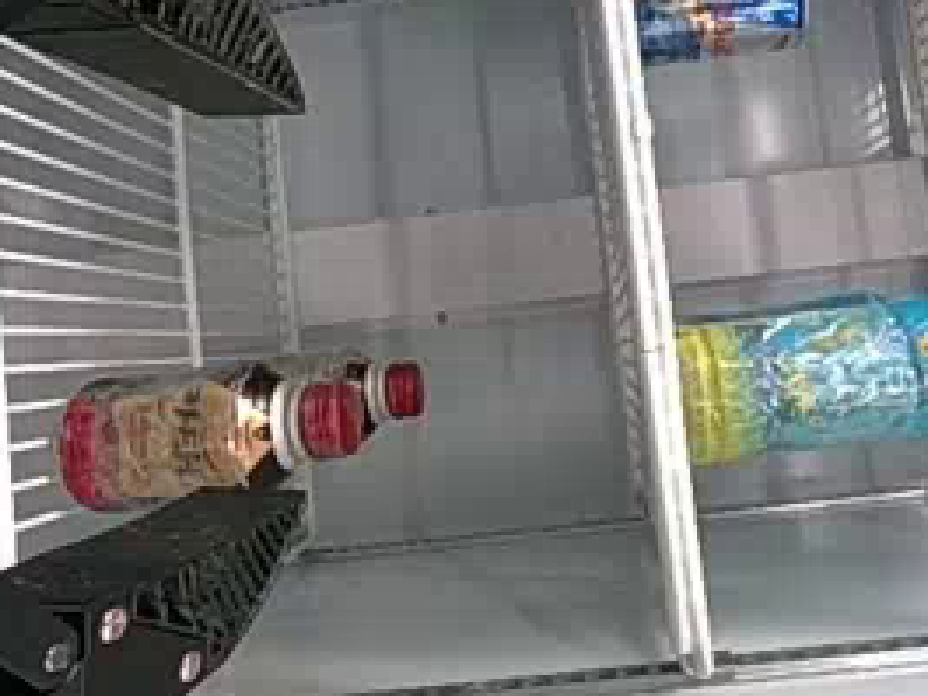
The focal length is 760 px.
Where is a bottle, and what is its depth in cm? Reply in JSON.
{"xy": [852, 368], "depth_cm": 34.2}
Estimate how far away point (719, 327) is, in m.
0.361
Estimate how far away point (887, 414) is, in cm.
34.1
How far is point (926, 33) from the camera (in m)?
0.640
